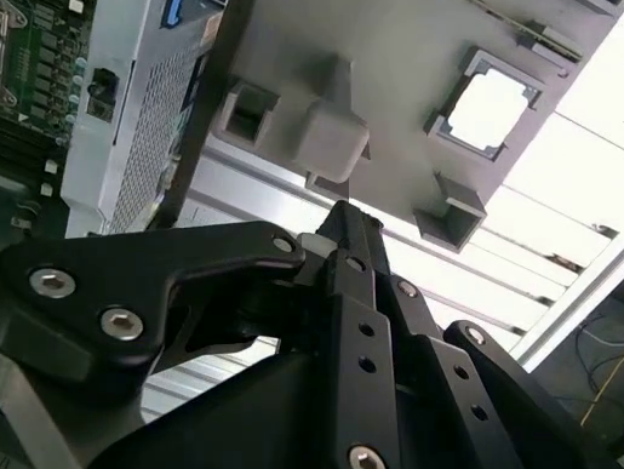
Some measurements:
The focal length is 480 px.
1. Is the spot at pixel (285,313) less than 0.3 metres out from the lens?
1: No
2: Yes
2: Yes
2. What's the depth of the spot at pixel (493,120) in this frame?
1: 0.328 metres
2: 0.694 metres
1: 0.328 metres
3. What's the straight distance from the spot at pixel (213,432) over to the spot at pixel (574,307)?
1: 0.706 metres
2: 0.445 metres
2: 0.445 metres
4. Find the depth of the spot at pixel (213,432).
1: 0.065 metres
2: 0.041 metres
1: 0.065 metres
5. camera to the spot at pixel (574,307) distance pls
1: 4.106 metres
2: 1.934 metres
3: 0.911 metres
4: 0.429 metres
4: 0.429 metres
